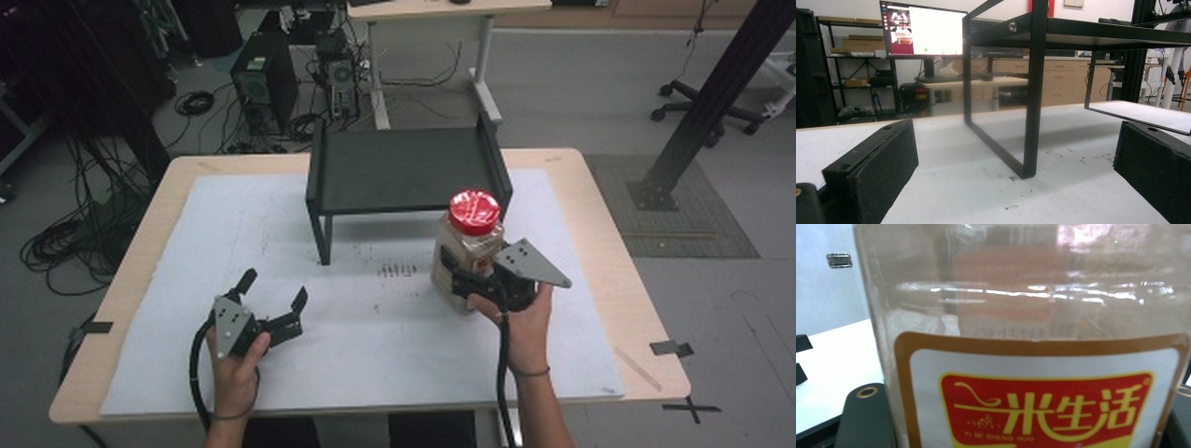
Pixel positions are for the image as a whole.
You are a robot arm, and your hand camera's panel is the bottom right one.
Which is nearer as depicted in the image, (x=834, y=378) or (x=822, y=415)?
(x=822, y=415)

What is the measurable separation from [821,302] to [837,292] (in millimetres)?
132

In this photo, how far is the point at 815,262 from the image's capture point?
1.447 m

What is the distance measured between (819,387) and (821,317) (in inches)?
64.59

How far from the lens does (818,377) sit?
13.23 inches

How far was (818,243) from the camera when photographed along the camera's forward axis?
1.431m

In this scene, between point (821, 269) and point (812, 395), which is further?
point (821, 269)

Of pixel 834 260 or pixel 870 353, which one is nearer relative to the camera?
pixel 870 353

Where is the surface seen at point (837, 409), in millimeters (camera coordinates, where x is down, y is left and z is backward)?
(100, 210, -271)

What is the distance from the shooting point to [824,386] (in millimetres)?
315

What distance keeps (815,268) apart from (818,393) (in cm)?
164.4

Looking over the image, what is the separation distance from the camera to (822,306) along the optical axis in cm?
153.9

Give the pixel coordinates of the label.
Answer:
(1038, 406)

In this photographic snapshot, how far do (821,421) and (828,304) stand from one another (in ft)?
5.664

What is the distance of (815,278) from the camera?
1.467m

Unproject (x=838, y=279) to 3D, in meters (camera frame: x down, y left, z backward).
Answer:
(-0.445, 1.209, -1.571)

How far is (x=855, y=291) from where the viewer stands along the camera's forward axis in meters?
1.680

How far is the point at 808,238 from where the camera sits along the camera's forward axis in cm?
139.2
